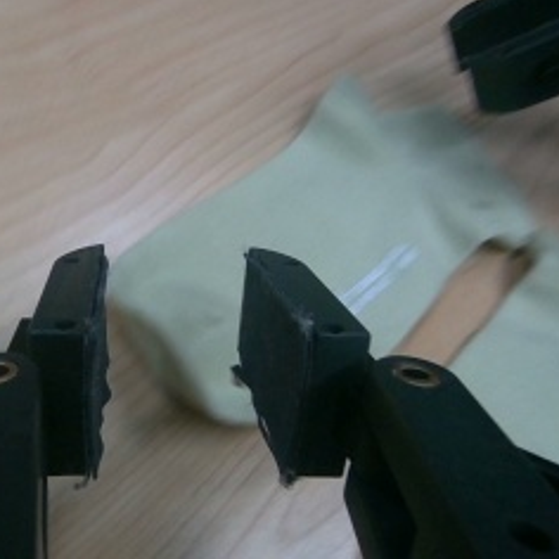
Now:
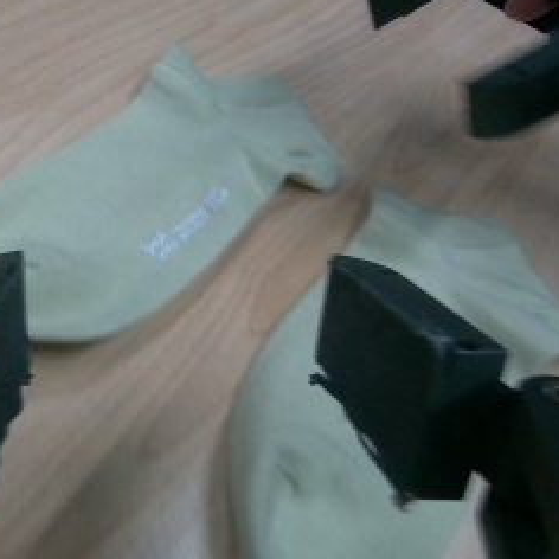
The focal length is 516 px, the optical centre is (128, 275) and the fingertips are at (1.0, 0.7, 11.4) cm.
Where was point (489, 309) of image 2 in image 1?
out of view
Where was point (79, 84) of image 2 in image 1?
[201, 98]
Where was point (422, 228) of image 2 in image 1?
out of view
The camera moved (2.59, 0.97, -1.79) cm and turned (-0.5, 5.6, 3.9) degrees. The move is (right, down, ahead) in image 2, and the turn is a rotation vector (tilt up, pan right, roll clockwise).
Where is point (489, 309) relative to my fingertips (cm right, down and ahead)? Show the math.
Match in image 1: out of view, so can't triangulate
Estimated depth ~ 19.5 cm
Right of the camera ~ 13.8 cm
Down from the camera ~ 1.3 cm
Offset = (right, down, depth) - fingertips = (13.8, 1.3, 19.5) - (1.0, 0.7, 11.4) = (12.8, 0.6, 8.1) cm
Would closing now pinch that exact spot? no
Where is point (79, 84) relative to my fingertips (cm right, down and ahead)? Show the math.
Match in image 1: (201, 98)
Lens distortion: small
Without the rotation = (201, 98) rotated by (0.5, -5.6, -3.9) degrees = (138, 92)
Parallax in x = 138 - 79 = 59 px
Pixels from centre = 138 - 128 = 10 px
Depth = (focal length * move right - pixels from centre * move ahead) / parallax = (516 * 2.59 - 10 * (-1.79)) / 59 = (1336.44 - (-17.9)) / 59 = 1354.34 / 59 = 23.0 cm
Right of the camera = (x - centre x) * depth / focal length = (79 - 128) * 23.0 / 516 = -2.2 cm
Down from the camera = (y - centre y) * depth / focal length = (84 - 275) * 23.0 / 516 = -8.5 cm
Offset = (right, down, depth) - fingertips = (-2.2, -8.5, 23.0) - (1.0, 0.7, 11.4) = (-3.2, -9.2, 11.6) cm
Would closing now pinch that exact spot? no
